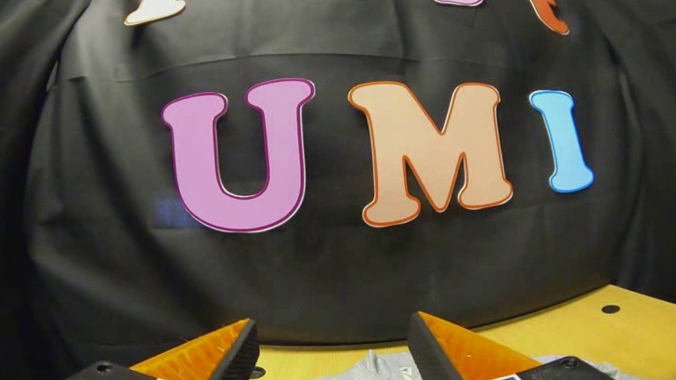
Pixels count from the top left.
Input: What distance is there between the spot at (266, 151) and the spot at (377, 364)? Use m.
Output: 0.503 m
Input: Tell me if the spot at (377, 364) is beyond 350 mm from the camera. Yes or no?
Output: yes
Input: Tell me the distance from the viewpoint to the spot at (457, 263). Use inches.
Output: 22.2 in
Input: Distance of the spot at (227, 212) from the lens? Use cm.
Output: 54.3 cm
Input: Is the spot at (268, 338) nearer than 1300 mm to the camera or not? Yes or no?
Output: yes
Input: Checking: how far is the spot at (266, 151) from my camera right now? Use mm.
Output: 545 mm
